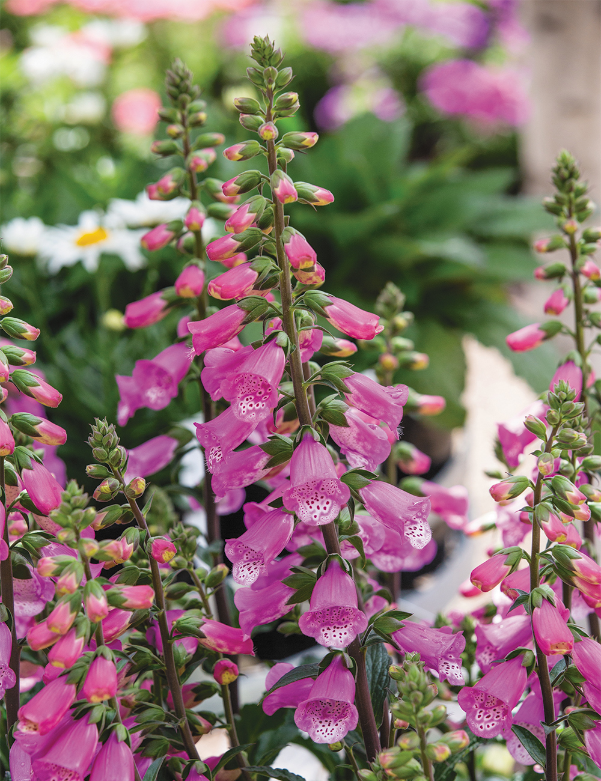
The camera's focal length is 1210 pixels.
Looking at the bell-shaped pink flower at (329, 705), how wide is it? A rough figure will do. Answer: I'd say 3 centimetres.
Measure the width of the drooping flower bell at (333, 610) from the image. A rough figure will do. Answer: Best guess: 3 centimetres.
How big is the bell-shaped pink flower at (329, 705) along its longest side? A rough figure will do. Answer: Roughly 5 centimetres at its longest.
